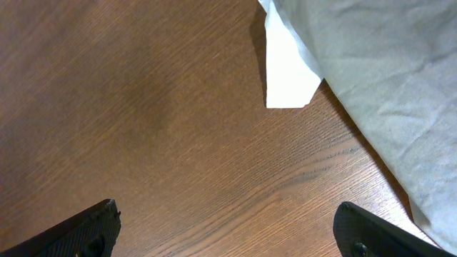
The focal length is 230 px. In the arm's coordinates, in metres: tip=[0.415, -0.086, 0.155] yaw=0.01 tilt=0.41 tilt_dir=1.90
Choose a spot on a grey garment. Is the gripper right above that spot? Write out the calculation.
Grey garment: pixel (381, 43)
Spot straight below the gripper: (247, 154)
Gap right in the picture ≈ 0.121 m
Gap up in the picture ≈ 0.107 m
Picture right, in the arm's axes = (cos(yaw), sin(yaw)) = (cos(0.01), sin(0.01)) = (1.000, 0.010)
Picture up, in the arm's axes = (-sin(yaw), cos(yaw)) = (-0.010, 1.000)
Move = gap right * picture right + gap up * picture up = 0.121 * (1.000, 0.010) + 0.107 * (-0.010, 1.000) = (0.120, 0.108) m
New position = tip + move = (0.415, -0.086) + (0.120, 0.108) = (0.535, 0.022) m
Distance to move = sqrt(0.120^2 + 0.108^2) = 0.161 m
Lined up (within 0.02 m)? 0.161 >= 0.02, so no
